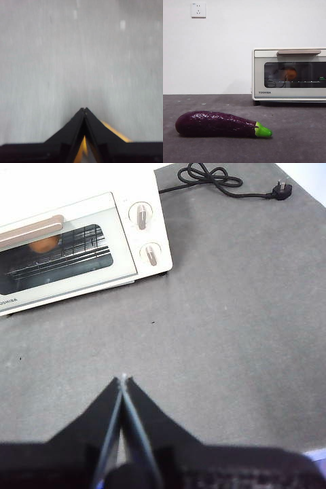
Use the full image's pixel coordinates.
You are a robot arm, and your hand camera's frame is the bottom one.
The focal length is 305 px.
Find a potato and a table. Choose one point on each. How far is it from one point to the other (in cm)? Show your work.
Potato: pixel (42, 245), depth ~ 49.7 cm
Table: pixel (228, 333), depth ~ 47.5 cm
Offset in the image plane ~ 32.5 cm
Depth offset = 49.7 - 47.5 = 2.2 cm
Total distance = sqrt(offset in the image plane**2 + depth offset**2) = sqrt(32.5**2 + 2.2**2) = 32.6 cm
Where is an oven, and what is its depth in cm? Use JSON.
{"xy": [58, 282], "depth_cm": 55.7}
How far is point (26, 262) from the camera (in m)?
0.519
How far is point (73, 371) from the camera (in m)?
0.505
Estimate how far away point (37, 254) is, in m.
0.508
